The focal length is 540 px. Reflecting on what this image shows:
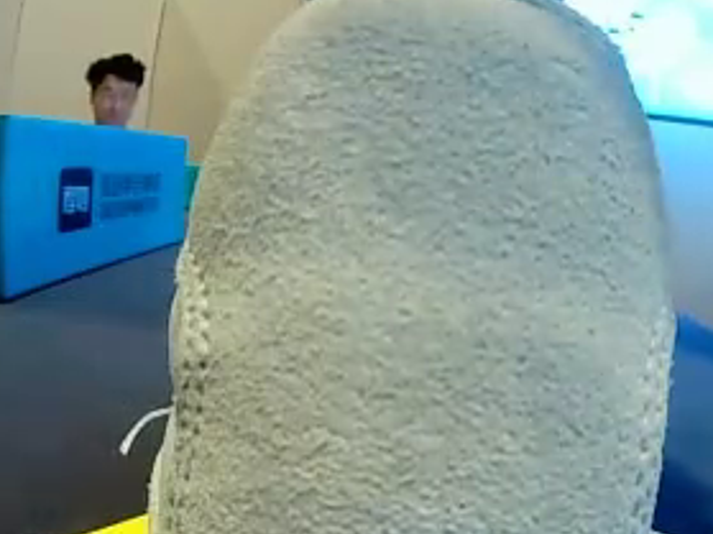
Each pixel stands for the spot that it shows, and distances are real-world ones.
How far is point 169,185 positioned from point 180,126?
2218 millimetres

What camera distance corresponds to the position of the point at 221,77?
2.57m

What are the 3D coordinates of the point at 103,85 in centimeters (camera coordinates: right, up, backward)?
(-87.8, 64.1, -166.0)

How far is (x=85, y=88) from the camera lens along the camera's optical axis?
2343 millimetres

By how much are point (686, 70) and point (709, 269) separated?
0.84 m

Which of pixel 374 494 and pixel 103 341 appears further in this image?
pixel 103 341

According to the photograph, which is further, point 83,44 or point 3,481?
point 83,44

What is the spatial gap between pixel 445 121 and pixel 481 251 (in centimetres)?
1.5

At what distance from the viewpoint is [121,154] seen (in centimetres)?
51.5

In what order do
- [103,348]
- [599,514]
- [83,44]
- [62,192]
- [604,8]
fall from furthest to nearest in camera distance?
1. [83,44]
2. [604,8]
3. [62,192]
4. [103,348]
5. [599,514]

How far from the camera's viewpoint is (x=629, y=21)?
1.46m

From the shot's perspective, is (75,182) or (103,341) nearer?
(103,341)

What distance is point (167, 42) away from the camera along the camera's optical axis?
8.638ft

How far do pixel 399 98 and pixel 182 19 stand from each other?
302.0 cm

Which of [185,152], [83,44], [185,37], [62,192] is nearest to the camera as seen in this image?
[62,192]

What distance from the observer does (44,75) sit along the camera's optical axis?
2159 millimetres

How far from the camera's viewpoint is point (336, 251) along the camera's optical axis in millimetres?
56

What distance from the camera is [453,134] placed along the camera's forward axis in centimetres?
5.7

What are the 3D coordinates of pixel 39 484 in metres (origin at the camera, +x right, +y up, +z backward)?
(-0.109, -0.071, -0.151)

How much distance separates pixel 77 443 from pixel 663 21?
5.945 ft

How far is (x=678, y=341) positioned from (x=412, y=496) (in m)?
0.47

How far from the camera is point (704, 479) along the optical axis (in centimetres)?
18.6

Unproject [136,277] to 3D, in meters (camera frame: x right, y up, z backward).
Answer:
(-0.203, -0.007, -0.471)
